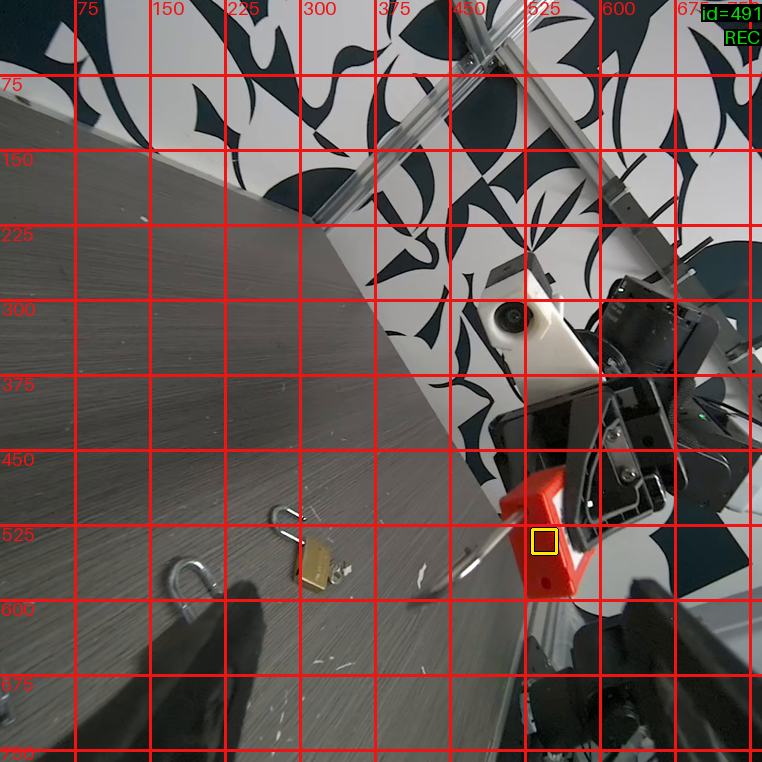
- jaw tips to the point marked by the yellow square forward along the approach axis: 0.056m
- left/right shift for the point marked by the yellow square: Right 0.042m
